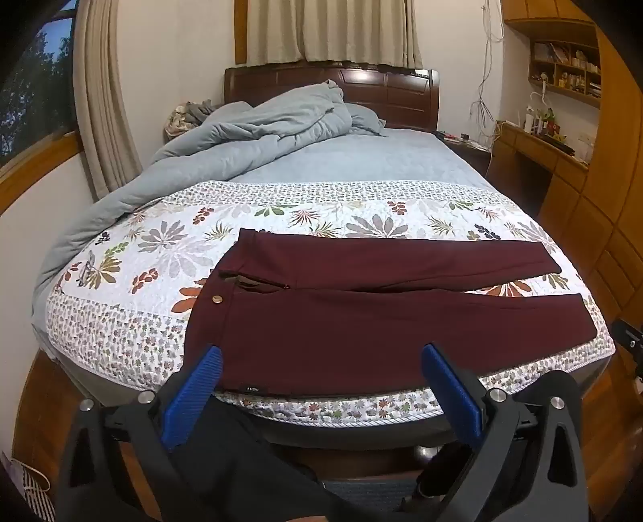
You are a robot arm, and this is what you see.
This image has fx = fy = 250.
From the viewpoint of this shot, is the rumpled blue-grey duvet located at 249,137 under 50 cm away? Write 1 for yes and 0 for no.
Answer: 0
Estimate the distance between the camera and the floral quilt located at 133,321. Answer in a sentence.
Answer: The floral quilt located at 133,321 sits about 38.1 cm away.
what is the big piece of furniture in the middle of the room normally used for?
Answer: sleeping on
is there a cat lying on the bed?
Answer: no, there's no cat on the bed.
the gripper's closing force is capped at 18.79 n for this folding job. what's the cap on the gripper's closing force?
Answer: 18.79 n
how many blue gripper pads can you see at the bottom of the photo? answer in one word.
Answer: two
